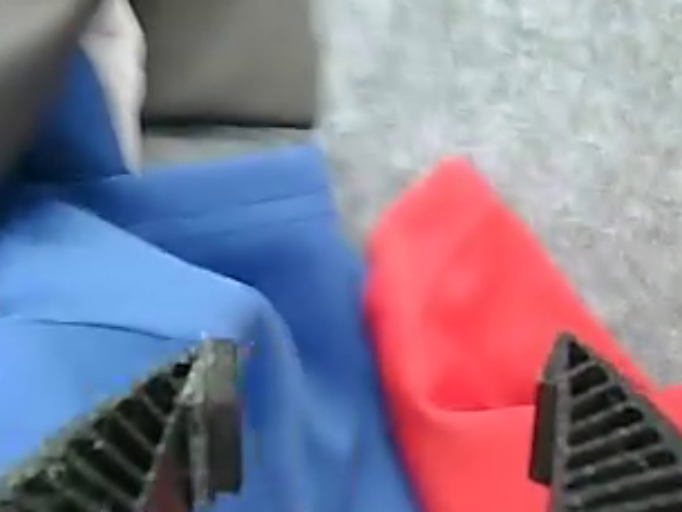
The z-distance from the camera to pixel column 484, row 356 is 25.9 centimetres.
Pixel column 334, row 247 lies at roughly 25.0 centimetres from the camera.
In the depth comparison of pixel column 318, row 260 and pixel column 188, row 495, the closer one is pixel column 188, row 495.
Between pixel column 124, row 128 and pixel column 484, row 356, the distance is 10.5 centimetres.
